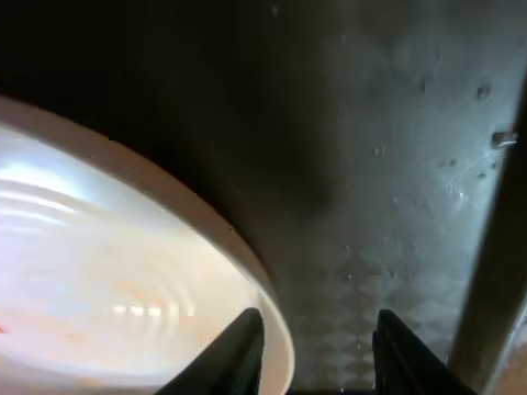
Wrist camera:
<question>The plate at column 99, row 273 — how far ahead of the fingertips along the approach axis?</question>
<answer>Approx. 2.9cm.</answer>
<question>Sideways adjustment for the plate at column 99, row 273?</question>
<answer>Left 7.6cm.</answer>
